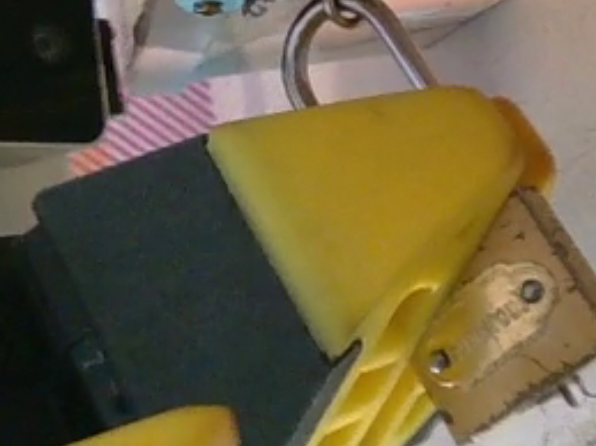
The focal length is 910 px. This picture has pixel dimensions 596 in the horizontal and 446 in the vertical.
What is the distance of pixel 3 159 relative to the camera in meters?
0.18

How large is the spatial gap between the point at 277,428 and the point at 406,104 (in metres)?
0.04

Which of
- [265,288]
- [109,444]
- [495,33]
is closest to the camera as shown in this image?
[109,444]

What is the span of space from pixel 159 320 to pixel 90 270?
1.4 centimetres

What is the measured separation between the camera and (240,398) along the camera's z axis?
0.12m

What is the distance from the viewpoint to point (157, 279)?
5.06 inches

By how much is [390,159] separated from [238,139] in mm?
20

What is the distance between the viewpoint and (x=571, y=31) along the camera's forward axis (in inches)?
7.17

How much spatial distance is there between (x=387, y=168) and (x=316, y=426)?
0.03m

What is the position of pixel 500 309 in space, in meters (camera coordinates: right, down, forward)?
(0.028, 0.012, 0.124)

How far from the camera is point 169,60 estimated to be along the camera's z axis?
188mm

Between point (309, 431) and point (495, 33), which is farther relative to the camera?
point (495, 33)

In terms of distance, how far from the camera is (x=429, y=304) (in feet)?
0.41

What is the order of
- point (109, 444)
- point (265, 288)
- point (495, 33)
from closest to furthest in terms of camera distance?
point (109, 444), point (265, 288), point (495, 33)

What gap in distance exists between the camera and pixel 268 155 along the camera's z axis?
120 mm

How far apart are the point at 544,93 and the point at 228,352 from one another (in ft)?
0.36

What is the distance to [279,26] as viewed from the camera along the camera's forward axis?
0.17 meters

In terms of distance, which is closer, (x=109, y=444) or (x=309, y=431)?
(x=109, y=444)

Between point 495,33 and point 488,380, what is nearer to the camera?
point 488,380

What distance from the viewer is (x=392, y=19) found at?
0.459 ft

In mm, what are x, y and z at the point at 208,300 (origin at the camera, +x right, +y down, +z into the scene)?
(-11, 10, 124)

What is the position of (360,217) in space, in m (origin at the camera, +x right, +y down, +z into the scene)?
(0.008, -0.001, 0.117)

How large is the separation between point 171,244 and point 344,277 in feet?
0.09
